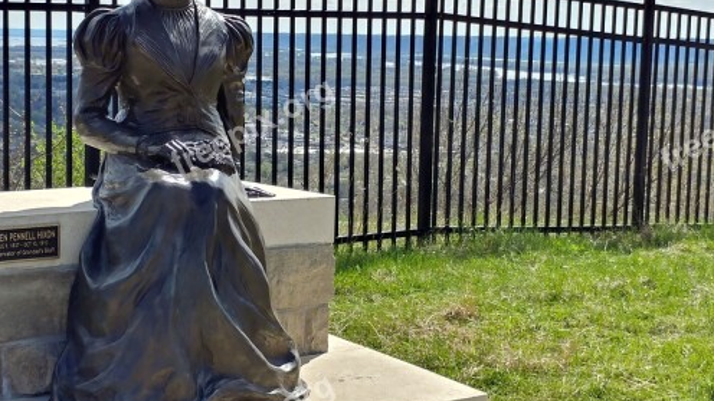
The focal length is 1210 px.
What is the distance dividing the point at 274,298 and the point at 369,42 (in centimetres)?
416

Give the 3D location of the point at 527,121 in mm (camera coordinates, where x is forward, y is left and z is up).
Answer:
(10500, -1464, 682)

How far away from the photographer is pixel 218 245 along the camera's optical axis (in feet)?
15.6

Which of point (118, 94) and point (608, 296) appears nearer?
point (118, 94)

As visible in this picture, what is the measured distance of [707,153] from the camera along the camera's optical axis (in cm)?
1234

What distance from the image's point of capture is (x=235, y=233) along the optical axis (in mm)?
4802

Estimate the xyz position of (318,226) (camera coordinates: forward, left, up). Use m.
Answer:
(5.60, 0.18, -0.12)

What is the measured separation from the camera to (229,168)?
197 inches

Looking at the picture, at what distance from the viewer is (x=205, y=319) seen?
462 cm

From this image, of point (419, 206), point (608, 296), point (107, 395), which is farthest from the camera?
point (419, 206)

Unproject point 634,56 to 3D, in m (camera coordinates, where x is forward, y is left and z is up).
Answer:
(11.35, -2.56, 1.34)

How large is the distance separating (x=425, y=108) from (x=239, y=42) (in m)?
4.78

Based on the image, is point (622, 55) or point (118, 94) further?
point (622, 55)

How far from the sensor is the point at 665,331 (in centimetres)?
752

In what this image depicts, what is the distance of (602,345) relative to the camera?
7.11m

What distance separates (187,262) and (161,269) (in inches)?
4.0

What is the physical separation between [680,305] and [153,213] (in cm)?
460

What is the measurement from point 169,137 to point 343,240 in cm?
455

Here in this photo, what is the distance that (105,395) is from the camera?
14.8ft

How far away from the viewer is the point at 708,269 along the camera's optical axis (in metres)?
9.32

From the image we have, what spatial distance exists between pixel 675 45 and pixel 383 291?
15.6 ft

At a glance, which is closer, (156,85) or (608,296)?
(156,85)

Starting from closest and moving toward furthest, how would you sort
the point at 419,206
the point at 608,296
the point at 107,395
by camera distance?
the point at 107,395, the point at 608,296, the point at 419,206
